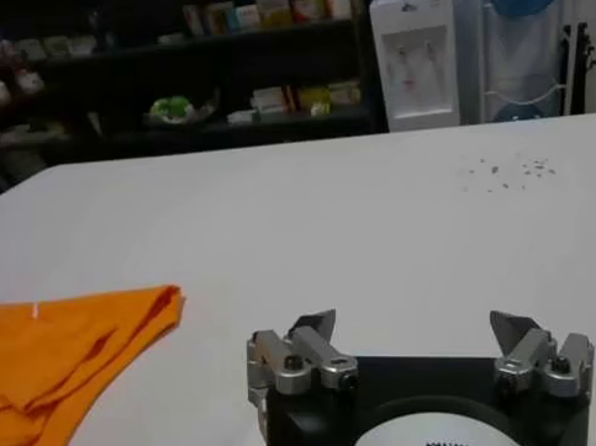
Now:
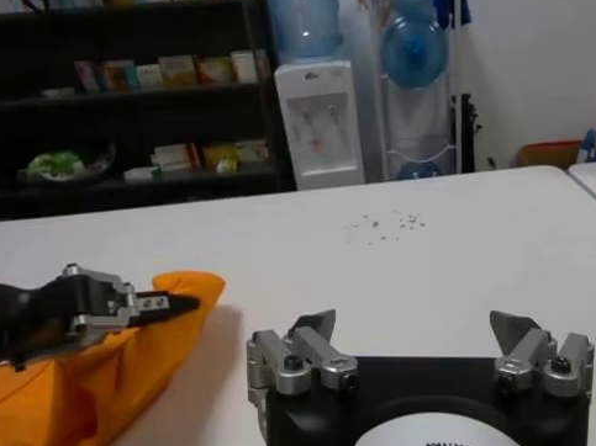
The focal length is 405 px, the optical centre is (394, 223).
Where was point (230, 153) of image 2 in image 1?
[323, 96]
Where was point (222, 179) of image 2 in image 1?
[316, 121]
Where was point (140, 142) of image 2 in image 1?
[239, 85]
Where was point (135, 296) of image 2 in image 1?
moved
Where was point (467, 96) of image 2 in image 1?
[583, 26]
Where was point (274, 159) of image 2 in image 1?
[366, 101]
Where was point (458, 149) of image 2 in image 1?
[568, 89]
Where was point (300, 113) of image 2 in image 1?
[395, 51]
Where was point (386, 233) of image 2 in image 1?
[507, 180]
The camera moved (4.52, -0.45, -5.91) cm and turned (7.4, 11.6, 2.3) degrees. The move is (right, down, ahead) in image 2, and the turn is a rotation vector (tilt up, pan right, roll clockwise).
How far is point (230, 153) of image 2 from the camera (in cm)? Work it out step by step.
Match in image 1: (323, 96)
Lens distortion: small
Without the rotation = (323, 96) rotated by (-7.4, -11.6, -2.3) degrees = (234, 151)
Disparity in x = 234 − 230 = 4 px, too small to triangulate
Depth by eye ≈ 192.2 cm
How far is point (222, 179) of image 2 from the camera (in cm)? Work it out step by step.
Match in image 1: (316, 121)
Lens distortion: small
Without the rotation = (316, 121) rotated by (-7.4, -11.6, -2.3) degrees = (226, 176)
Disparity in x = 226 − 222 = 4 px, too small to triangulate
Depth by eye ≈ 178.2 cm
